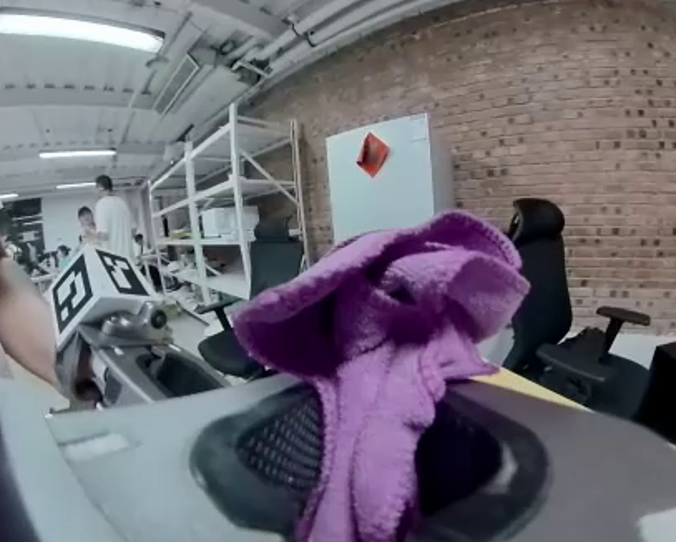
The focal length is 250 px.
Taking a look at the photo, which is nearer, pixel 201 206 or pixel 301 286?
pixel 301 286

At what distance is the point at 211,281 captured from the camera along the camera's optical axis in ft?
7.67

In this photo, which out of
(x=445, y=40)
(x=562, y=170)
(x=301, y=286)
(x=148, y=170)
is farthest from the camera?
(x=148, y=170)

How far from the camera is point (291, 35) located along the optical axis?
1313 mm

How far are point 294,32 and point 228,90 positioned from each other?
1.13 metres

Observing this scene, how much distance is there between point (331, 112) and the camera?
170.9 cm

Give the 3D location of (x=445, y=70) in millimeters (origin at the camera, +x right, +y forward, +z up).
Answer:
(618, 1140, 1194)

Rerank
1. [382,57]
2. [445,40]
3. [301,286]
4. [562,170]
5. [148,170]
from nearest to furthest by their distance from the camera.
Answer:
[301,286], [562,170], [445,40], [382,57], [148,170]

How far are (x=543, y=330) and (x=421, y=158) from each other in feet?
2.78

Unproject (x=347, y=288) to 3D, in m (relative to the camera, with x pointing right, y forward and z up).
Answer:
(0.003, 0.089, -0.006)

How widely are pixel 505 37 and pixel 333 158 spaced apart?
4.073 ft

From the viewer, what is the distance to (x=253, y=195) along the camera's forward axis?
2.32 metres

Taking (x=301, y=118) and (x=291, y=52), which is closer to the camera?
(x=291, y=52)

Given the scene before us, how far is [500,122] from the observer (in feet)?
3.45

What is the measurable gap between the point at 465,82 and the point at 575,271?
1243 mm

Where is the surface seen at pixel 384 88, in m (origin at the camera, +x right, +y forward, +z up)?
(0.285, 1.409, 1.214)

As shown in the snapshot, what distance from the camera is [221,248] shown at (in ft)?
9.97

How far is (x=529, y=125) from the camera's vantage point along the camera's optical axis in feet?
3.16

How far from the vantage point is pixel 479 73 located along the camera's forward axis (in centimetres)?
103.3

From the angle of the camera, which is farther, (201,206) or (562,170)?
(201,206)

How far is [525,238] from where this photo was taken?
0.76 metres

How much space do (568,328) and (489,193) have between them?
81.4 cm

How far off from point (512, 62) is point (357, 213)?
1230mm
